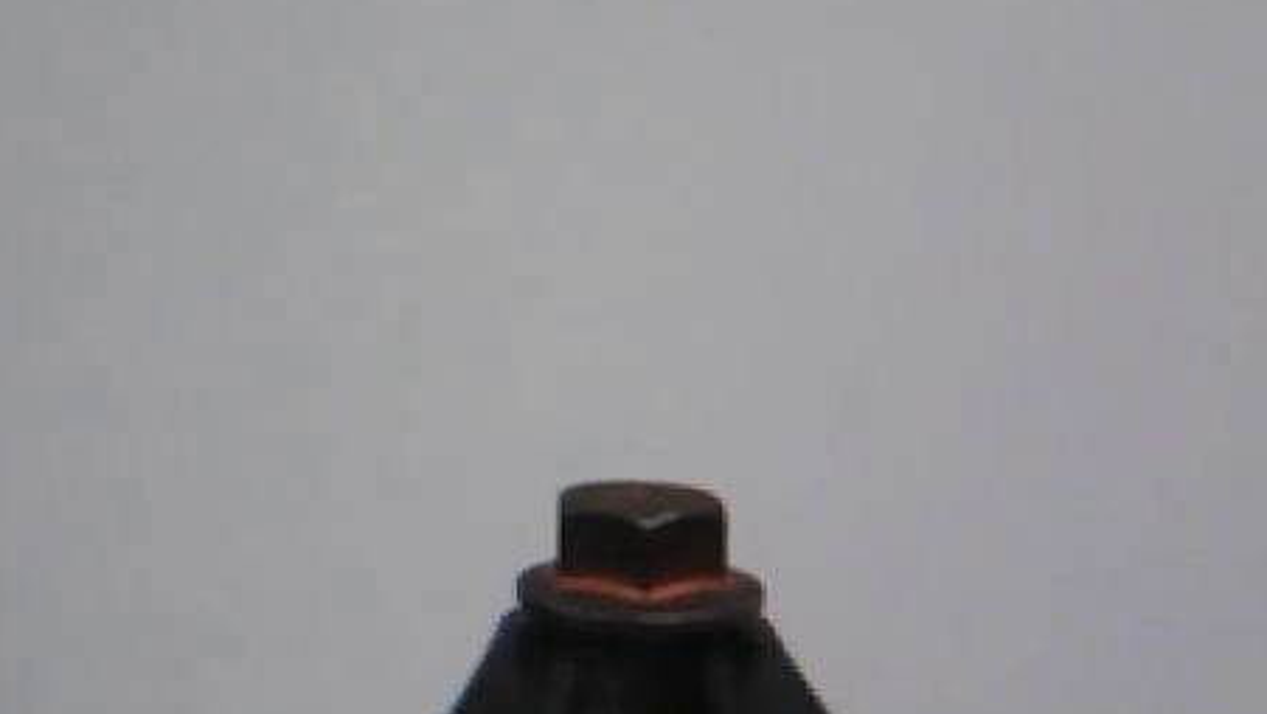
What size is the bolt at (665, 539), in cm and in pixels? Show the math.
Physical size: about 1.4 cm
Edge pixels: (560, 539), (726, 539)
Size in pixels = 726 - 560 = 166 px
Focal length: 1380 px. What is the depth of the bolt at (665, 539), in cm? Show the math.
Distance from the camera = focal length * physical size / size in pixels = 1380 * 1.4 / 166 = 11.6 cm
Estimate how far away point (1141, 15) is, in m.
0.576
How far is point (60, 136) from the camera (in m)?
0.708
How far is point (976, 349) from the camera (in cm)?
60.8
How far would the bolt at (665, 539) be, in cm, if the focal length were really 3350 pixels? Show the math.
Distance from the camera = focal length * physical size / size in pixels = 3350 * 1.4 / 166 = 28.3 cm
